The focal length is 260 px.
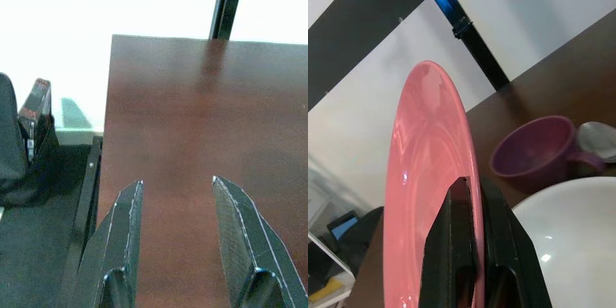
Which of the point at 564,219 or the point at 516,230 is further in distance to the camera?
the point at 564,219

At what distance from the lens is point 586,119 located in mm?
356

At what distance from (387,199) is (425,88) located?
10.7 centimetres

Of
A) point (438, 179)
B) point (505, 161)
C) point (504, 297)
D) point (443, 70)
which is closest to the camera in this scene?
point (504, 297)

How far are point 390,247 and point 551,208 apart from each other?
0.431 ft

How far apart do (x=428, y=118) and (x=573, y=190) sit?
0.397 ft

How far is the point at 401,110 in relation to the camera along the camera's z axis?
20.1 centimetres

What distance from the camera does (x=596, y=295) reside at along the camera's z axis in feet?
0.581

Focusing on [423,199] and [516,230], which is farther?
[423,199]

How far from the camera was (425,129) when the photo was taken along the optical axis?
182 millimetres

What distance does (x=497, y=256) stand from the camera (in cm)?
6.6

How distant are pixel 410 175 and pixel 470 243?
14.3cm

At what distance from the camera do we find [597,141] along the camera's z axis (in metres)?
0.276

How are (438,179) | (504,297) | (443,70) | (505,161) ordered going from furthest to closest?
(505,161)
(438,179)
(443,70)
(504,297)

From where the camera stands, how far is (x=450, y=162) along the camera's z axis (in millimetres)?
154

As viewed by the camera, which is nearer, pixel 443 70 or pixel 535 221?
pixel 443 70

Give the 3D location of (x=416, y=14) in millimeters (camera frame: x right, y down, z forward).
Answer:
(-154, -467, 848)

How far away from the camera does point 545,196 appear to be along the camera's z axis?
209 millimetres

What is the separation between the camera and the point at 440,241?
72 millimetres

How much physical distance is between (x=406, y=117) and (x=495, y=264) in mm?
153

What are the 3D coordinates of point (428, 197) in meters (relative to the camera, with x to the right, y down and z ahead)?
(-0.024, 0.031, 0.183)

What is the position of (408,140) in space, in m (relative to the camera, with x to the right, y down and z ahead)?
(-0.043, -0.010, 0.205)

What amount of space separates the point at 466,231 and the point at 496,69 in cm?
74.1
